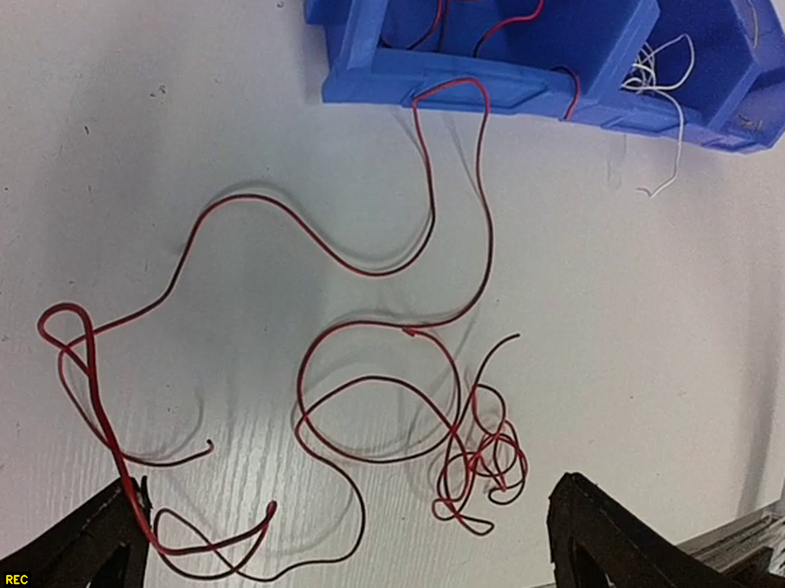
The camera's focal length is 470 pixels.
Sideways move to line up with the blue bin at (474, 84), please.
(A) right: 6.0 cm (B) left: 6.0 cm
A
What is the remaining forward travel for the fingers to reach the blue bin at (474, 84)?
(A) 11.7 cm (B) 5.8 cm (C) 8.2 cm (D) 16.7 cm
D
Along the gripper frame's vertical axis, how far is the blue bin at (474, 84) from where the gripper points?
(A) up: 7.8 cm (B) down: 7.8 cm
A
